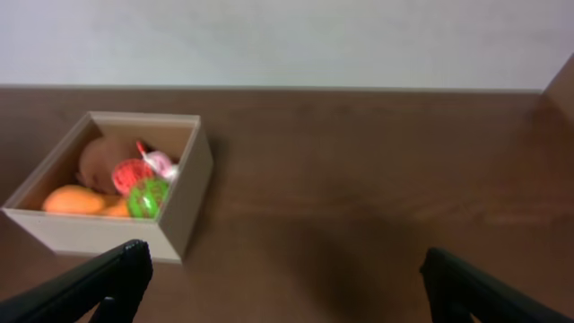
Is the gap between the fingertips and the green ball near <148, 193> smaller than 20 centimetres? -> no
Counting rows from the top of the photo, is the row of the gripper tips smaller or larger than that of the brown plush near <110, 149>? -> larger
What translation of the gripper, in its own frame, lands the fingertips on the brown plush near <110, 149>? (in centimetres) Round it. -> 25 left / 9 down / 32 forward
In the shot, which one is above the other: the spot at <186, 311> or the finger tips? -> the finger tips
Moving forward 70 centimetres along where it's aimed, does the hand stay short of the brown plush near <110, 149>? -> no
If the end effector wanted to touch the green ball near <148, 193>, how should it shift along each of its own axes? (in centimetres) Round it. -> 17 left / 11 down / 24 forward
